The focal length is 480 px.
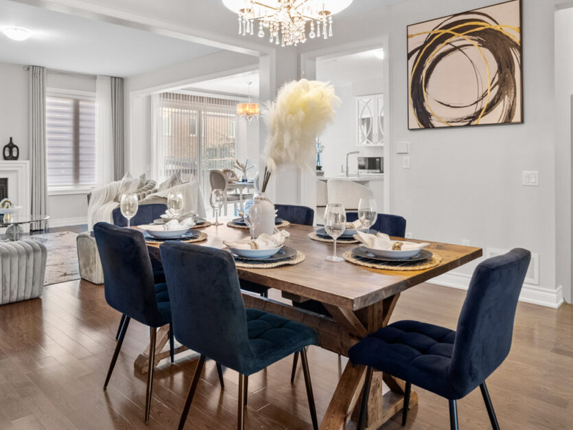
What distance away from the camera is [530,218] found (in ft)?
12.5

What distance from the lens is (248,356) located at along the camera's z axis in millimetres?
1696

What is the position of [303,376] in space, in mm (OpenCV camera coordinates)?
(82, 772, 2386)

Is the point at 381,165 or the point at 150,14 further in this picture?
the point at 381,165

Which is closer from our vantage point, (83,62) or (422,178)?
(422,178)

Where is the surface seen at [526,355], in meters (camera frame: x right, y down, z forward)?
(1.41, 0.81, 2.87)

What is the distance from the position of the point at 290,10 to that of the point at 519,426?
232 cm

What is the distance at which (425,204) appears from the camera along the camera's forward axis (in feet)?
14.4

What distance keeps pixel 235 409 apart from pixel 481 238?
270cm

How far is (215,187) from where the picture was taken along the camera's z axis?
2556 millimetres

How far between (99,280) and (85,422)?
95.5 inches

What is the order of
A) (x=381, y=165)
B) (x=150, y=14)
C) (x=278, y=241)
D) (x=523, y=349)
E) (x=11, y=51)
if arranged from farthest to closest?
(x=381, y=165)
(x=11, y=51)
(x=150, y=14)
(x=523, y=349)
(x=278, y=241)

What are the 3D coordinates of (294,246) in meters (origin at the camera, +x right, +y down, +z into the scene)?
(0.03, 0.14, 2.26)

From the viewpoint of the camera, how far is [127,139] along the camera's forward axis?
28.5 ft

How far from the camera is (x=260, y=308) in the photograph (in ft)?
8.20

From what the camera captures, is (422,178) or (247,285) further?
(422,178)

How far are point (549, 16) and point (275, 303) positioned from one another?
3.03 m

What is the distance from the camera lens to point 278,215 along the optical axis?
3.41 metres

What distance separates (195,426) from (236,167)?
3.85ft

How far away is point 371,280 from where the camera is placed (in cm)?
165

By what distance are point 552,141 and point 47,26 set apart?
534 centimetres

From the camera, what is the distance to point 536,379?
2570 mm

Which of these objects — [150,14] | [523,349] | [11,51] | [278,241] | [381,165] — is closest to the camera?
[278,241]
